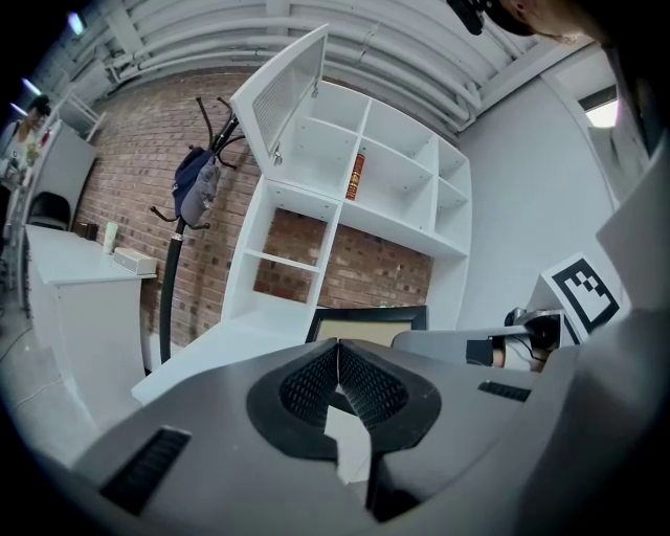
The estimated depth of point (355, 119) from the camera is 71.6 centimeters.
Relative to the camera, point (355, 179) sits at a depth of 62.7 centimeters.
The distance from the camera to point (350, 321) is 18.7 centimeters.
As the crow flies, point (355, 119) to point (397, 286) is 103.3 centimeters.
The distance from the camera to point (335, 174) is 77.2 centimeters.
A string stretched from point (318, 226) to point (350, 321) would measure 71.6 centimeters.
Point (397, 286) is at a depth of 94.4 centimeters.
